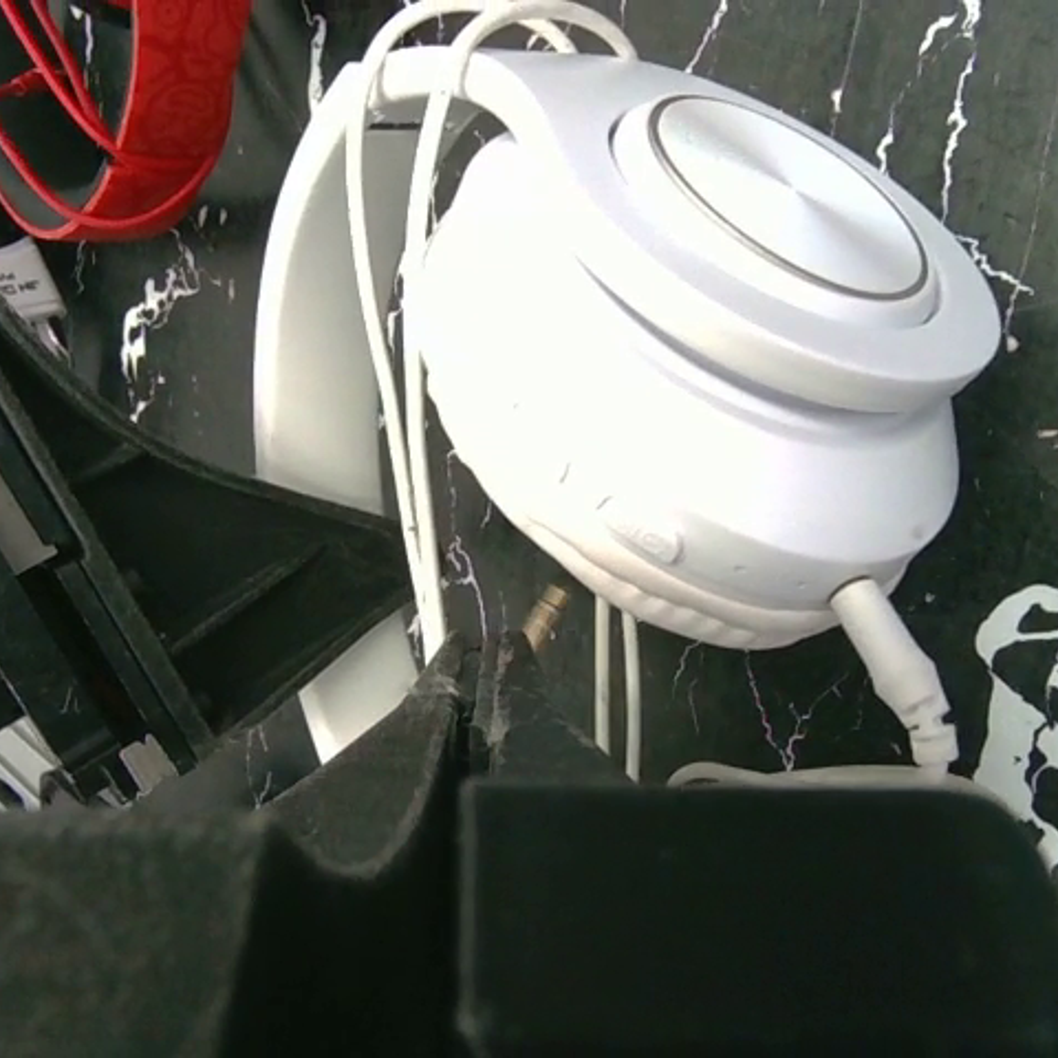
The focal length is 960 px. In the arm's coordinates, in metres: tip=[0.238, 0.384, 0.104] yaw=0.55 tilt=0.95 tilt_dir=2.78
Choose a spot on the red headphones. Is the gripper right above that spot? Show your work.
Red headphones: pixel (73, 192)
Spot straight below the gripper: (749, 564)
Error right in the image ~ -0.220 m
Error up in the image ~ 0.102 m
Image right, in the arm's axes = (cos(yaw), sin(yaw)) = (cos(0.55), sin(0.55)) = (0.853, 0.523)
Image up, in the arm's axes = (-sin(yaw), cos(yaw)) = (-0.523, 0.853)
Move = error right * image right + error up * image up = -0.220 * (0.853, 0.523) + 0.102 * (-0.523, 0.853) = (-0.241, -0.028) m
Goal = tip + move = (0.238, 0.384) + (-0.241, -0.028) = (-0.003, 0.356) m
Distance to move = sqrt((-0.241)**2 + (-0.028)**2) = 0.243 m
Lined up (within 0.02 m)? 0.243 >= 0.02, so no
